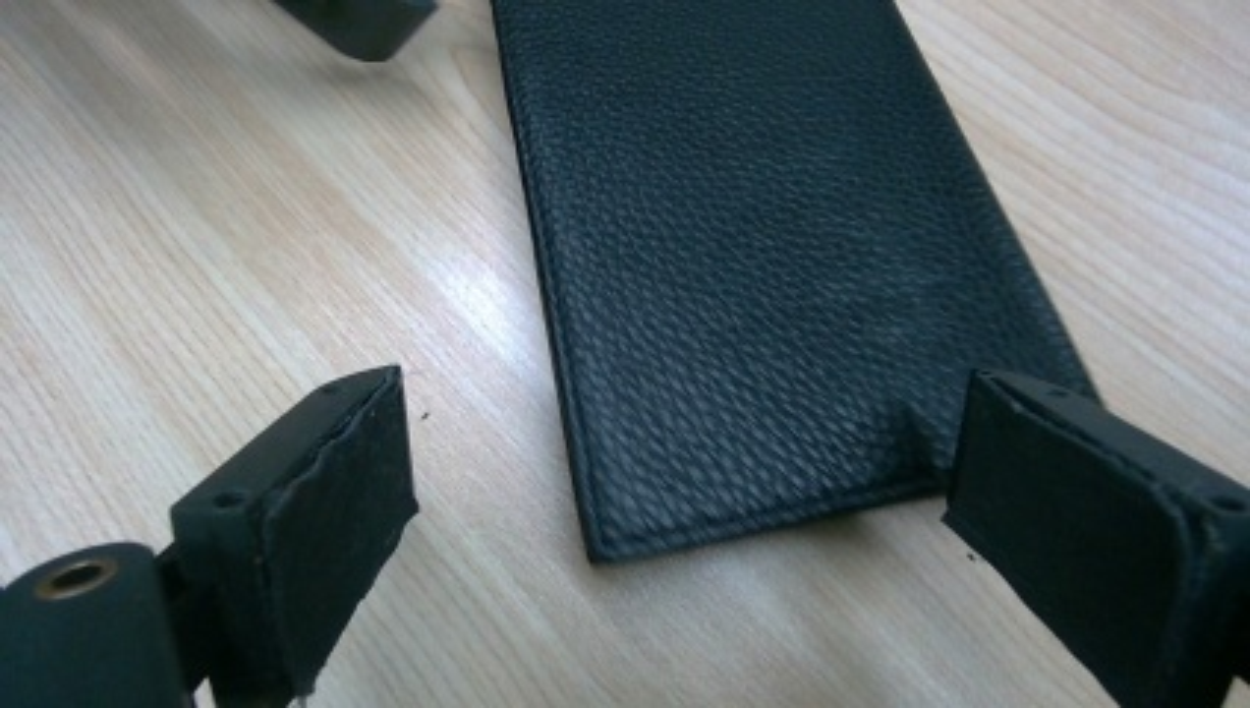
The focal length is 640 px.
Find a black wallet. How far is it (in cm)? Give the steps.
Pixel: (788, 275)
Edges: (540, 283), (996, 204)
Apparent size = sqrt((996 - 540)^2 + (283 - 204)^2) = 463 px
True size ≈ 9.9 cm
Depth = focal length * true size / apparent size = 640 * 9.9 / 463 = 13.7 cm
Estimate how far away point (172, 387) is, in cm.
12.0
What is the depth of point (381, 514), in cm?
8.0
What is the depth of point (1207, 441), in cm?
12.7
